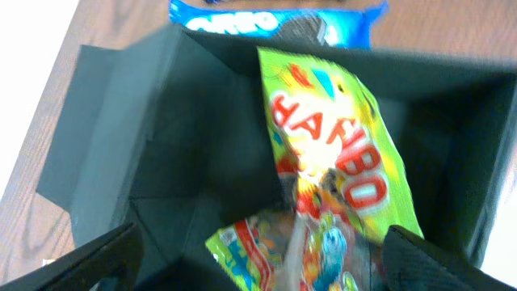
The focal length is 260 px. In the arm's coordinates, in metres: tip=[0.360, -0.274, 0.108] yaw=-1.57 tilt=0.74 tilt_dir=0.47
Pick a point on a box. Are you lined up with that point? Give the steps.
Box: pixel (178, 175)
Spot straight below the gripper: (314, 217)
Gap right in the picture ≈ -0.097 m
Gap up in the picture ≈ 0.030 m
Picture right, in the arm's axes = (cos(yaw), sin(yaw)) = (cos(-1.57), sin(-1.57)) = (0.001, -1.000)
Picture up, in the arm's axes = (-sin(yaw), cos(yaw)) = (1.000, 0.001)
Move = gap right × picture right + gap up × picture up = -0.097 × (0.001, -1.000) + 0.030 × (1.000, 0.001) = (0.030, 0.097) m
New position = tip + move = (0.360, -0.274) + (0.030, 0.097) = (0.390, -0.177) m
Length of the move = √(0.030² + 0.097²) = 0.102 m
Lined up (within 0.02 m)? 0.102 ≥ 0.02, so no
